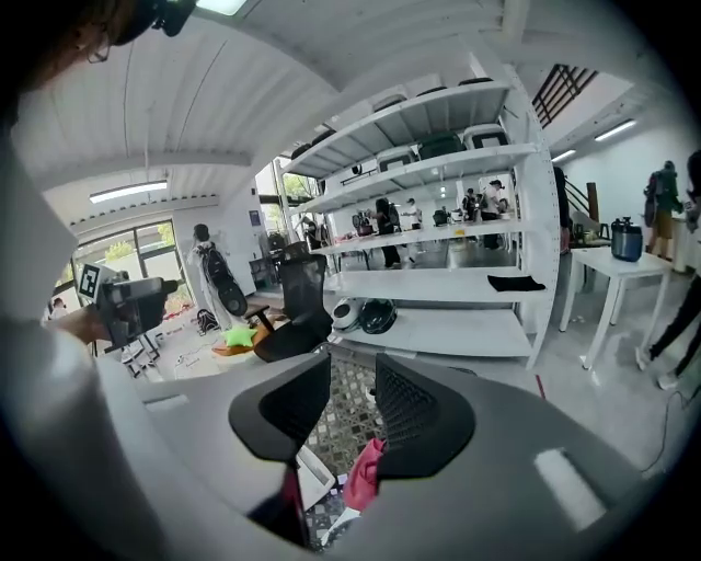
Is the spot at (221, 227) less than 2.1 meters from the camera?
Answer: no
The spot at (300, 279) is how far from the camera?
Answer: 1.35 meters
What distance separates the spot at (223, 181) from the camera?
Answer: 2.67 meters
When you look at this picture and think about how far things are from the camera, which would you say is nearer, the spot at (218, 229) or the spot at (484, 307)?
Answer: the spot at (484, 307)
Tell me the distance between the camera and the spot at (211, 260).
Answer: 1.59 meters
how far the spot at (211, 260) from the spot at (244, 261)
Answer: 2.38 meters
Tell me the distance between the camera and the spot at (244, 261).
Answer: 3.72 meters
